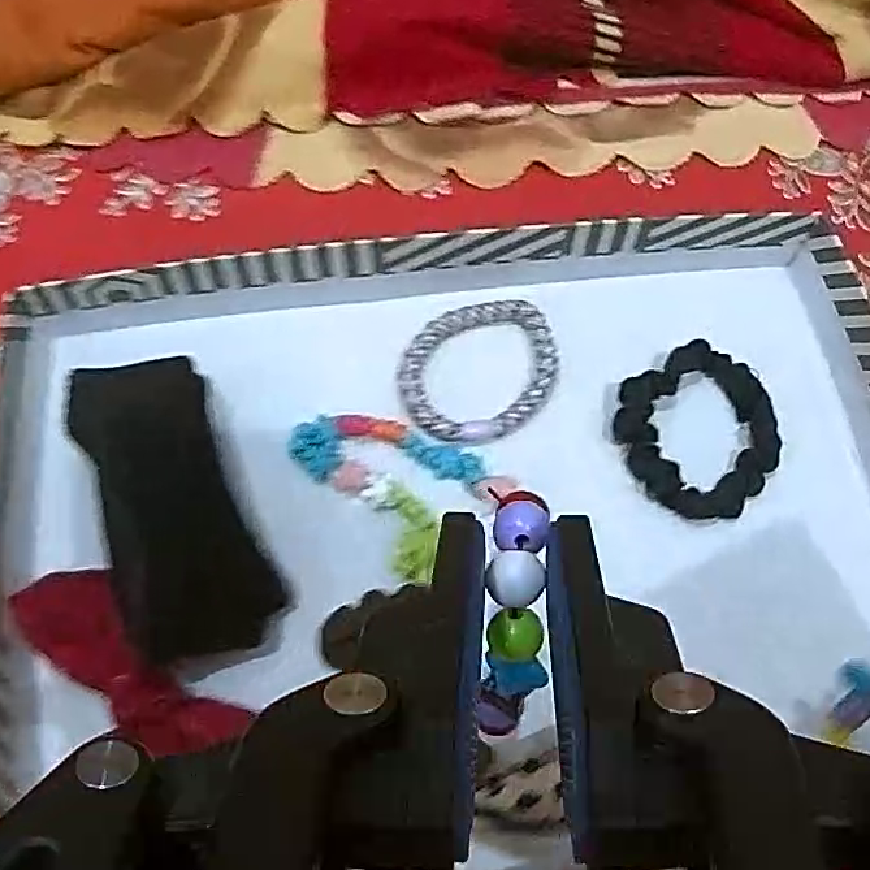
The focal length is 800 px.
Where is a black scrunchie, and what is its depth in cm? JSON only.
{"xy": [659, 479], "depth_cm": 27.9}
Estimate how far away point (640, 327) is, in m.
0.318
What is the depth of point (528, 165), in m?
0.357
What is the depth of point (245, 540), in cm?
24.3
